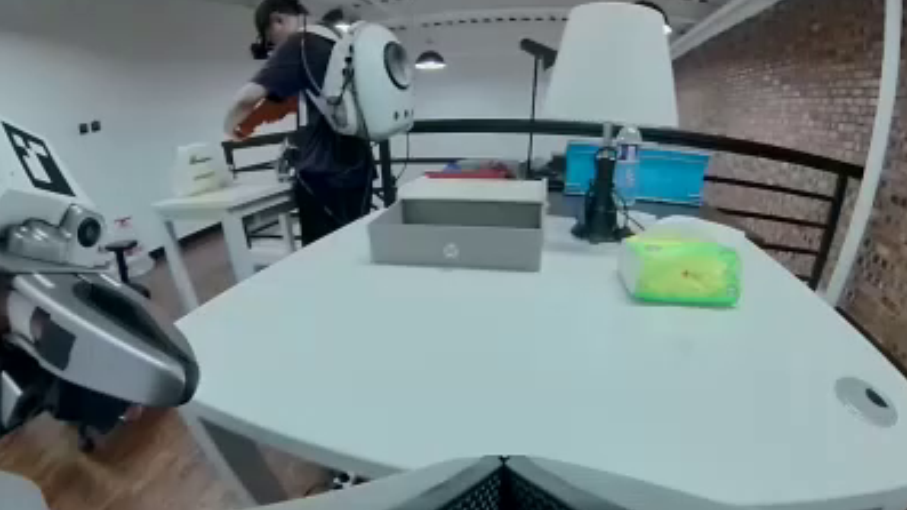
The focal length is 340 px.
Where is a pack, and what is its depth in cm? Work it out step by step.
Location: (686, 268)
Endpoints: (677, 306), (680, 237)
Size in the image = √((680 - 677)² + (306 - 237)²) = 69 px
Real size ≈ 7.8 cm
Depth = focal length · real size / size in the image = 340 · 7.8 / 69 = 38.4 cm
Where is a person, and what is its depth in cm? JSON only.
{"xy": [316, 136], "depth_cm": 117.6}
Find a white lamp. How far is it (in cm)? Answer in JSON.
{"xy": [613, 67], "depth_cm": 42.1}
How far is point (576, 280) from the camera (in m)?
0.44
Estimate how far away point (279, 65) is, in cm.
100.9
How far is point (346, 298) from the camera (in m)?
0.38
